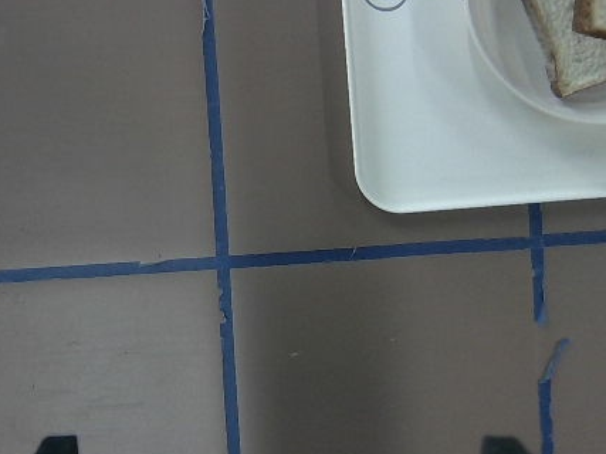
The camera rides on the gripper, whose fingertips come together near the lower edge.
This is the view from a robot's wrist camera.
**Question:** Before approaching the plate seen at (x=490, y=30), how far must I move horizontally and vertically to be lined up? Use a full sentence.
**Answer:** The in-plane displacement between the gripper axis and the plate seen at (x=490, y=30) amounts to 188 mm to the right and 160 mm up.

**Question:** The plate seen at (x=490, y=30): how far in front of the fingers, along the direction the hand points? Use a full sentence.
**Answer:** Looking down the gripper's axis, the fingertips are behind the plate seen at (x=490, y=30) by 364 mm.

